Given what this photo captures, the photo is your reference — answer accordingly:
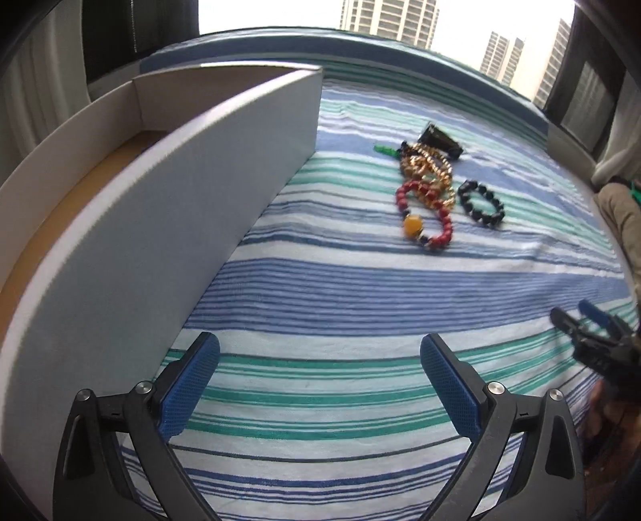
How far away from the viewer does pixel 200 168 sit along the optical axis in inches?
4.07

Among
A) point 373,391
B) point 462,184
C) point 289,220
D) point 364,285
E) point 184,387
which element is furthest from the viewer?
point 462,184

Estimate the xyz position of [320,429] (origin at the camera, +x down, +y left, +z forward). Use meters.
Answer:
(0.089, -0.002, 0.113)

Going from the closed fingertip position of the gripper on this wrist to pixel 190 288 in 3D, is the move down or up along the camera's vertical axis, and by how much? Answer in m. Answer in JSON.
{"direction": "up", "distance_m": 0.021}

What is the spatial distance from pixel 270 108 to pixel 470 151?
0.35 meters

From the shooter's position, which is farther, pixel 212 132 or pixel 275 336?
pixel 275 336

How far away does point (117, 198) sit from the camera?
64 mm

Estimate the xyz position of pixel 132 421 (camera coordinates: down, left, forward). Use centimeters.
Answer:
(4.6, 5.4, 4.6)

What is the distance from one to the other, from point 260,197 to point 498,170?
0.38 metres

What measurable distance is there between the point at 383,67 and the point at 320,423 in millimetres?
632

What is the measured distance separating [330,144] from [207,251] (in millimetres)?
201

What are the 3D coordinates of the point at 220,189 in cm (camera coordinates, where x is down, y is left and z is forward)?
(-4.2, 5.5, 12.7)

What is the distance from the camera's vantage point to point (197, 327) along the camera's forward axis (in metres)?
0.14

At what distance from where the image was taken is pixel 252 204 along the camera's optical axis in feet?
0.56

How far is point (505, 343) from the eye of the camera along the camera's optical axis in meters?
0.15

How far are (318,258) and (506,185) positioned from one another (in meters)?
0.33

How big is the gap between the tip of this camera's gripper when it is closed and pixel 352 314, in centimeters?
3.2

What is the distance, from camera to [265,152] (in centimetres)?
15.7

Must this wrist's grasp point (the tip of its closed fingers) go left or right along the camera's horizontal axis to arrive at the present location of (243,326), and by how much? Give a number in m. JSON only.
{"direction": "left", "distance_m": 0.044}

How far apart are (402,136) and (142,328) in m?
0.36

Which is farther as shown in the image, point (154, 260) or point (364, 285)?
point (364, 285)

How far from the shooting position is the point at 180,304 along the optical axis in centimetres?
12.8

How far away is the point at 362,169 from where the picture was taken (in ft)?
0.79

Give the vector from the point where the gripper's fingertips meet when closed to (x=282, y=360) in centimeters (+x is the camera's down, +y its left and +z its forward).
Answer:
(2.0, 2.0, 0.3)

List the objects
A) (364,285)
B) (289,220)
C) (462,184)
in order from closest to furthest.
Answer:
(364,285), (289,220), (462,184)

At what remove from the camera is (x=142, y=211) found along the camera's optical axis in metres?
0.08

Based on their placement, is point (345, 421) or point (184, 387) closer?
point (184, 387)
